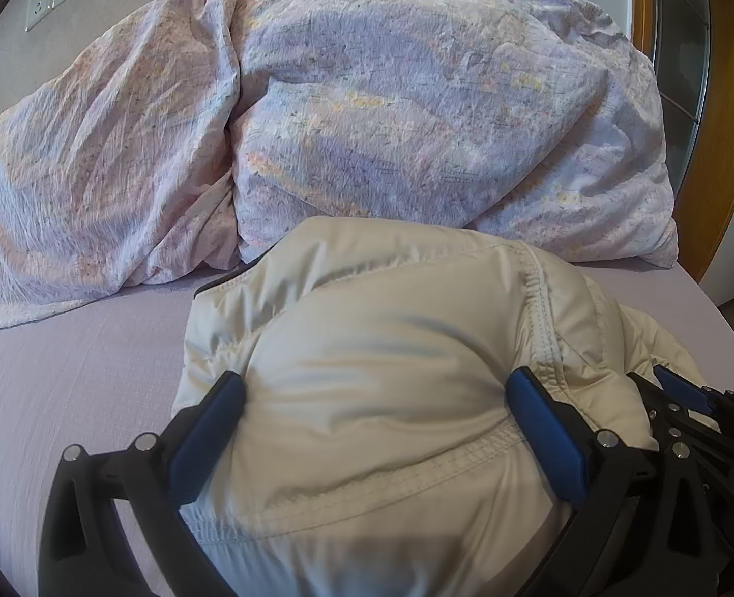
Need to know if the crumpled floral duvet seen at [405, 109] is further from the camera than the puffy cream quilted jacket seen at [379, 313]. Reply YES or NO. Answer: YES
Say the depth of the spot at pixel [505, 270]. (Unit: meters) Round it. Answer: I'd estimate 0.12 m.
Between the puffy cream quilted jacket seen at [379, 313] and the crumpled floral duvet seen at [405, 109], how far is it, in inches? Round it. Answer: Approximately 8 in.
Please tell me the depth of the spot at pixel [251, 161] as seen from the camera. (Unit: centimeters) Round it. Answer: About 22 cm.
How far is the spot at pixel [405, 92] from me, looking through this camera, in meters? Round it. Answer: I'd say 0.21 m.
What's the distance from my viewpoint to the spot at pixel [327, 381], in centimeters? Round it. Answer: Estimated at 10 cm.
